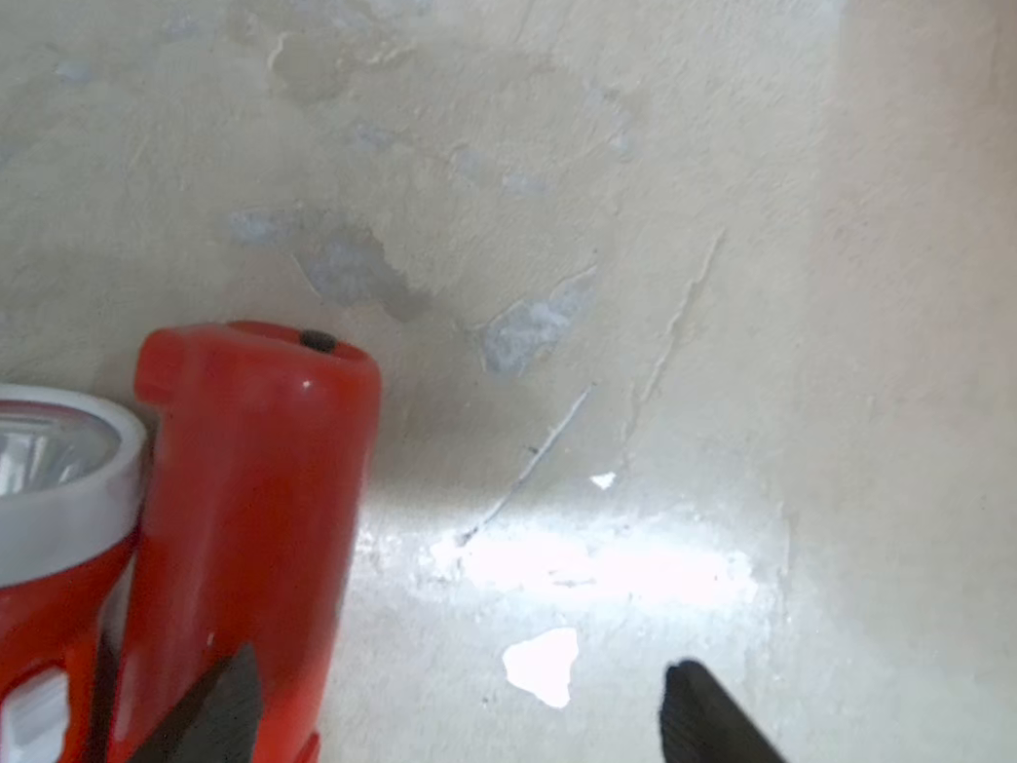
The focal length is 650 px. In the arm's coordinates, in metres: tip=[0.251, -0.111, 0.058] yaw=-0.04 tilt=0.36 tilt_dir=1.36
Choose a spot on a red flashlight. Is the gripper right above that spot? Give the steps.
Red flashlight: at (264, 397)
Going straight down, the gripper lands at: (456, 559)
Error right in the picture ≈ -0.030 m
Error up in the picture ≈ 0.041 m
Picture right, in the arm's axes = (cos(yaw), sin(yaw)) = (cos(-0.04), sin(-0.04)) = (0.999, -0.040)
Picture up, in the arm's axes = (-sin(yaw), cos(yaw)) = (0.040, 0.999)
Move = error right × picture right + error up × picture up = -0.030 × (0.999, -0.040) + 0.041 × (0.040, 0.999) = (-0.028, 0.042) m
New position = tip + move = (0.251, -0.111) + (-0.028, 0.042) = (0.223, -0.069) m
Length of the move = √((-0.028)² + 0.042²) = 0.050 m
Lined up (within 0.02 m)? 0.050 ≥ 0.02, so no
